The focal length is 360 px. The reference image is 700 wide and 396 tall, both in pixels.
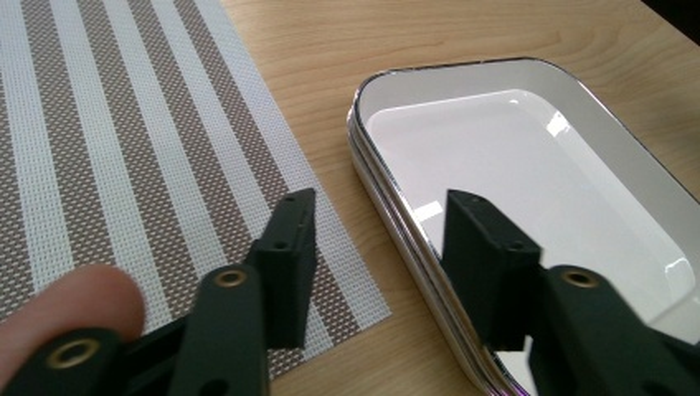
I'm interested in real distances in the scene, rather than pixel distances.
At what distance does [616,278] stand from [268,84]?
0.659 feet

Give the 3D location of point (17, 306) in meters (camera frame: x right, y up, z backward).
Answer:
(-0.101, -0.033, -0.108)

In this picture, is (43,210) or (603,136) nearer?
(43,210)

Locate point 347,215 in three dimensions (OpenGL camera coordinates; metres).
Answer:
(-0.001, -0.007, -0.156)

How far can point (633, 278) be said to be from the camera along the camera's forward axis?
0.588 feet

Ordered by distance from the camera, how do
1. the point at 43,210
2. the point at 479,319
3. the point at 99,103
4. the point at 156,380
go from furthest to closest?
the point at 99,103 > the point at 43,210 > the point at 479,319 > the point at 156,380

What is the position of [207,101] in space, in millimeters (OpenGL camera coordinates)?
(-67, 46, -168)

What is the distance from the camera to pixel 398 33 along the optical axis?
24.2 cm

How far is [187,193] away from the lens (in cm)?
14.2

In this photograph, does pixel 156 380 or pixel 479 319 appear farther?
pixel 479 319

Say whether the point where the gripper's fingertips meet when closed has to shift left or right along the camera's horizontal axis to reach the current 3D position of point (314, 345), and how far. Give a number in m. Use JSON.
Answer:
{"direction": "left", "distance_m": 0.022}

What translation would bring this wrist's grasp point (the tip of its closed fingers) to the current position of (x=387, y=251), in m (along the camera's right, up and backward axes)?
(0.006, -0.015, -0.039)

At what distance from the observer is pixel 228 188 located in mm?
148

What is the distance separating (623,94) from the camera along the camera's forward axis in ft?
0.930

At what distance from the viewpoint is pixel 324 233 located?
0.488ft

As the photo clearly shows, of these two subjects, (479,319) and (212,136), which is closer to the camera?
(479,319)

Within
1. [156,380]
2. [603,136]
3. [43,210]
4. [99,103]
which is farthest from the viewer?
[603,136]

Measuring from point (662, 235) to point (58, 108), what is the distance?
0.305m

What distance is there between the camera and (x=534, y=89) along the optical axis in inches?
8.73

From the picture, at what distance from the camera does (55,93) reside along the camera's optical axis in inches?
5.88

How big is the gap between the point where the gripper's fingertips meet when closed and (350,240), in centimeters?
3.9

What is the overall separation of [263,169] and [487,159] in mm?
119

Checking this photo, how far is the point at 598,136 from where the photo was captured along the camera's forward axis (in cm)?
21.3

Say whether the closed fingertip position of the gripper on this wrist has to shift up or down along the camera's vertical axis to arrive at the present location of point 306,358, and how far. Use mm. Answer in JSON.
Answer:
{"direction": "down", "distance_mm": 48}

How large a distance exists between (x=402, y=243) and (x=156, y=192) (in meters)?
0.098

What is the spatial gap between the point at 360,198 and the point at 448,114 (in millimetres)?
80

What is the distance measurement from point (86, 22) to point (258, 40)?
0.082 metres
